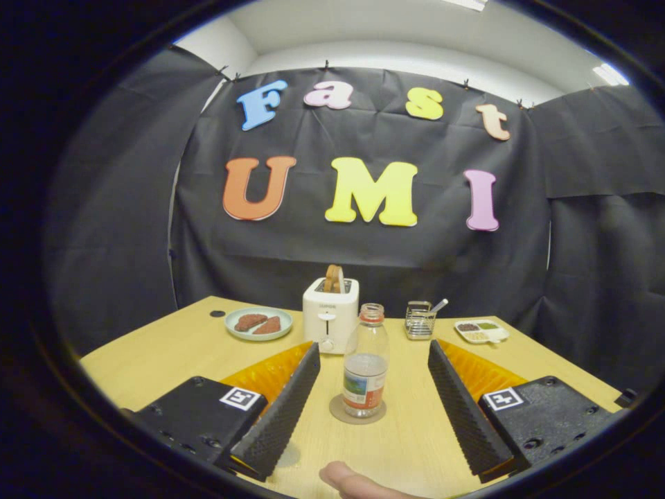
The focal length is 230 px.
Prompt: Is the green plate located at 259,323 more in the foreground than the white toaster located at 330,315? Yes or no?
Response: No

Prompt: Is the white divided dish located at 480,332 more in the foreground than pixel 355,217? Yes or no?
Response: Yes

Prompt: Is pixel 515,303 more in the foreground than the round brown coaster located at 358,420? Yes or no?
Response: No

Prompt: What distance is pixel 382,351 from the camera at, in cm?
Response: 24.0

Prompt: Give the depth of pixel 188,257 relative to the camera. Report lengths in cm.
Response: 89.4

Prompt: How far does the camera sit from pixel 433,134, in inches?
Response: 31.6

